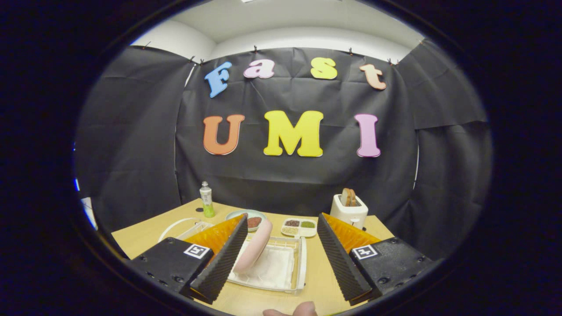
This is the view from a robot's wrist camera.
sensor-to-spot at (398, 173) distance:
68 cm
camera range to the spot at (197, 121):
82 cm
the spot at (269, 91) z distance from camera:
77 cm
the spot at (190, 154) distance to camera:
83 cm
the spot at (271, 109) depth (from camera):
78 cm
